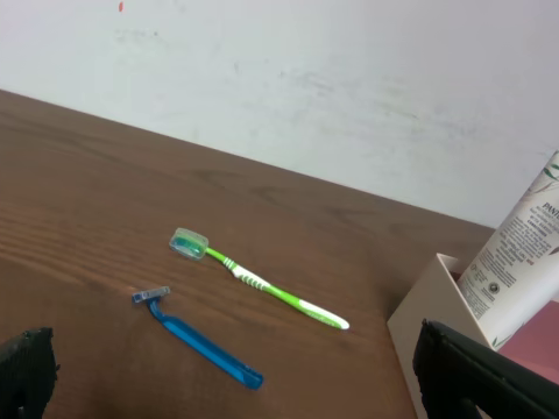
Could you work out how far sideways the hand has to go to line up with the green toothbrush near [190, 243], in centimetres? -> left 3.6 cm
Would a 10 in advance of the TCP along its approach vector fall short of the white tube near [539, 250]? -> nope
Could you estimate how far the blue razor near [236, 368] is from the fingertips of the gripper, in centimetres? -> about 20.0 cm
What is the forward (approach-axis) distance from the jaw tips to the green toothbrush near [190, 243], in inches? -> about 9.9 in
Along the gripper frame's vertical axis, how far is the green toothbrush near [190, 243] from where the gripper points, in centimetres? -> down 12.2 cm
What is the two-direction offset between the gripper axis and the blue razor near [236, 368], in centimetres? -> right 0.8 cm, then down 15.4 cm
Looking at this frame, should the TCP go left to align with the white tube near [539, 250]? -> nope
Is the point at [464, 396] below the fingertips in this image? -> yep
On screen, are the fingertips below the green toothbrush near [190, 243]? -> yep
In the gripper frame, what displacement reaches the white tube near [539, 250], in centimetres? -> right 19.8 cm, then down 5.4 cm, then forward 13.1 cm
